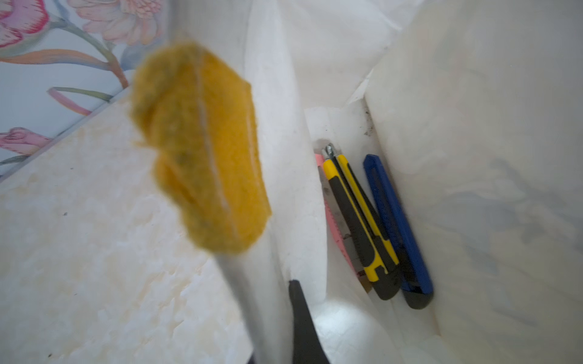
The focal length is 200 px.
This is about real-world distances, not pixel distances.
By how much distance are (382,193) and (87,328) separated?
40.6 cm

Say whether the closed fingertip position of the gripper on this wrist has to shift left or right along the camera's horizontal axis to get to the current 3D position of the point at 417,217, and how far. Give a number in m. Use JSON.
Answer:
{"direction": "right", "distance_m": 0.136}

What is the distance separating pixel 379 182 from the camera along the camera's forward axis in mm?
234

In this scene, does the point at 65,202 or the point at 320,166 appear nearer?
the point at 320,166

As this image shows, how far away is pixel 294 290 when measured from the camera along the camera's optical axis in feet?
0.280

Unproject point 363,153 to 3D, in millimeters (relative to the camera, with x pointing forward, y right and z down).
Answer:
(248, 91, -27)

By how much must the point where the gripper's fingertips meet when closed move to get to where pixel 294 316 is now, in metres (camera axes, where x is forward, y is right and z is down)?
(-0.023, 0.002, -0.005)

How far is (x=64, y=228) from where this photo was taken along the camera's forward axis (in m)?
0.282

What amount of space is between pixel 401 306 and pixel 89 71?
1.532 feet

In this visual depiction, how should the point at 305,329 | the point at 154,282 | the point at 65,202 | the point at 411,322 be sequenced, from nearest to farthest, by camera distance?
1. the point at 305,329
2. the point at 411,322
3. the point at 154,282
4. the point at 65,202

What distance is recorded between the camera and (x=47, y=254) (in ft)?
0.922

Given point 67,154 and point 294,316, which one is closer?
point 294,316

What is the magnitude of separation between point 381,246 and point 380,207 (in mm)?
40

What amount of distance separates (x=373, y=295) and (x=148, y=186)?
308 mm

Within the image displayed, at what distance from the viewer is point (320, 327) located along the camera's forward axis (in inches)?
4.89

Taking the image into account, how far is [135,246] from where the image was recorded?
0.268m

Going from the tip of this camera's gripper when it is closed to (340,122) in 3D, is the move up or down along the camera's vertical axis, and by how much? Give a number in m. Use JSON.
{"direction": "up", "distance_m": 0.116}

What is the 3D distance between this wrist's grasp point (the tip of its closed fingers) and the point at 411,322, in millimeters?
216

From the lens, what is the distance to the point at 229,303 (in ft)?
0.817

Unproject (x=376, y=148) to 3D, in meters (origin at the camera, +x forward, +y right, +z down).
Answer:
(0.248, 0.107, -0.033)

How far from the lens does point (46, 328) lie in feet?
0.895

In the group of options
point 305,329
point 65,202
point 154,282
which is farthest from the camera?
point 65,202

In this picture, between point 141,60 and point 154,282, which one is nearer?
point 154,282

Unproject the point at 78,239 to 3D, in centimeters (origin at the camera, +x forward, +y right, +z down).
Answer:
(27.8, -28.6, 7.9)

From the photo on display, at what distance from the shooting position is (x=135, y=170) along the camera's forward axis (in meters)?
0.277

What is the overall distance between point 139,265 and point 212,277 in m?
0.100

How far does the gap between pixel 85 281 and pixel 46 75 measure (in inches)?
9.64
